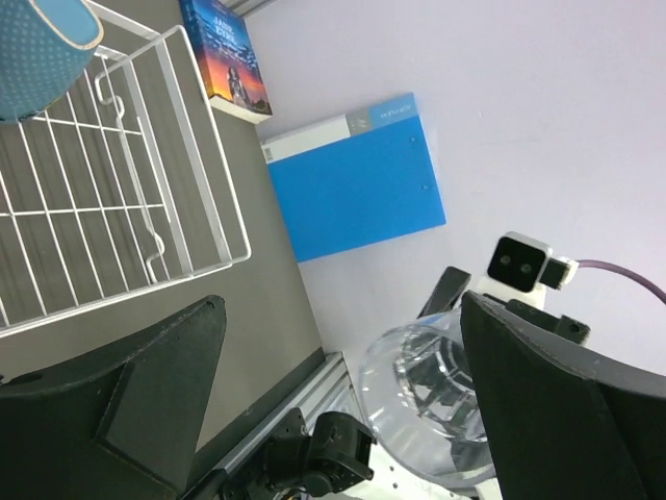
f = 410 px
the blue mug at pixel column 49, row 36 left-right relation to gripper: left
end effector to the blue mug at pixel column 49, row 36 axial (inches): 8
